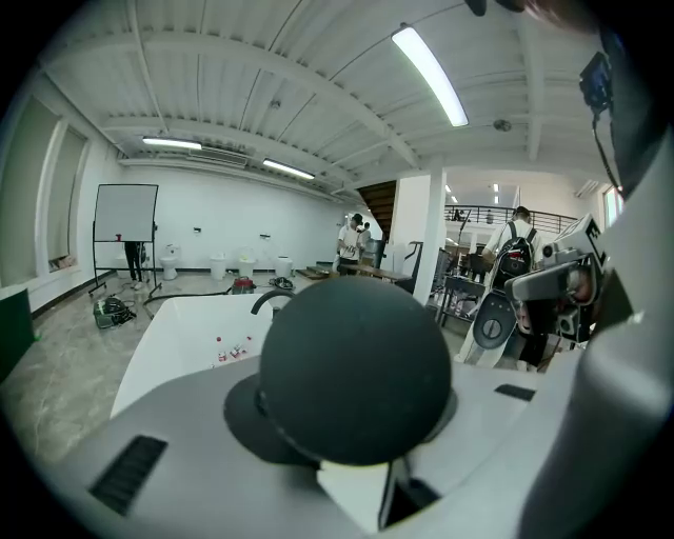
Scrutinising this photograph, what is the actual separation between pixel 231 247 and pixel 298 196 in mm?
2577

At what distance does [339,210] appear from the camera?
19.209 ft

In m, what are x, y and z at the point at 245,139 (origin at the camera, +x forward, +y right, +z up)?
(2.213, -1.680, 2.388)

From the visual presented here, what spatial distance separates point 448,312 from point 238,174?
5.243 m

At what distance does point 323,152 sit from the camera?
2.917 m

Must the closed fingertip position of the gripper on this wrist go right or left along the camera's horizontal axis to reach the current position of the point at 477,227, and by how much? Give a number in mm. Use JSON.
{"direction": "right", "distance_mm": 6605}

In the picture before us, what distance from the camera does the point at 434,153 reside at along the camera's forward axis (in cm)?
221.9

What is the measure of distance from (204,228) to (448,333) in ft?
18.630

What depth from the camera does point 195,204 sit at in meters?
3.028

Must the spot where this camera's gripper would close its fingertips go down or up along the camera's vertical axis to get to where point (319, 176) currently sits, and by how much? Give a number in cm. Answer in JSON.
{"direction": "up", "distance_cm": 245.8}

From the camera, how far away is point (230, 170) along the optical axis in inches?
119.82

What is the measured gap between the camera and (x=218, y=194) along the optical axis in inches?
131.63

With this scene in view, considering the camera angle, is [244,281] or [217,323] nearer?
[217,323]

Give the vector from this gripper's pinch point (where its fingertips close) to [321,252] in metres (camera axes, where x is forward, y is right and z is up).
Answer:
(5.672, -0.570, 0.660)

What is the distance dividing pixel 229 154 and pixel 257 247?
2.547 metres

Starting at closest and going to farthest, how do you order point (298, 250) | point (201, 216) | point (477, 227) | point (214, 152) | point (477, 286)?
1. point (477, 286)
2. point (214, 152)
3. point (201, 216)
4. point (298, 250)
5. point (477, 227)

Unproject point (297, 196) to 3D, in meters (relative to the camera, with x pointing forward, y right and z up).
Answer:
(4.741, -1.260, 2.312)

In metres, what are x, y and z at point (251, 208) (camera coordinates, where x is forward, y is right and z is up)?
(3.977, -2.394, 1.669)

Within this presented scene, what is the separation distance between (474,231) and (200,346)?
31.004 ft

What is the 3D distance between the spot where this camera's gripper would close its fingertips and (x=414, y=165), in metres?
3.393

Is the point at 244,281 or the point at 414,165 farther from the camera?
the point at 414,165

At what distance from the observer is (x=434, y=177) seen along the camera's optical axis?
7.660ft

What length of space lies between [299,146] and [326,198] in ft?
7.677

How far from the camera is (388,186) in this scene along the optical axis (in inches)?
145.29

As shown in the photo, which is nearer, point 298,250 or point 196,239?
point 196,239

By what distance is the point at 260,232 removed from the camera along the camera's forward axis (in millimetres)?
4279

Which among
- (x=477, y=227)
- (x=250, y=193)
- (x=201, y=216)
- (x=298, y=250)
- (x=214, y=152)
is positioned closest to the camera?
(x=214, y=152)
